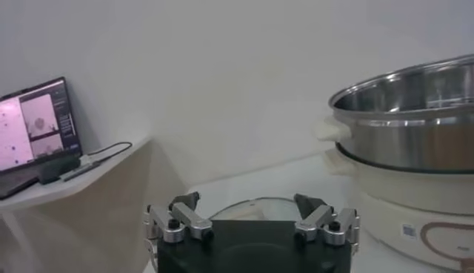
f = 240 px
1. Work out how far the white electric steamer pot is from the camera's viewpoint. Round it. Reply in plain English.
Roughly 27 centimetres.
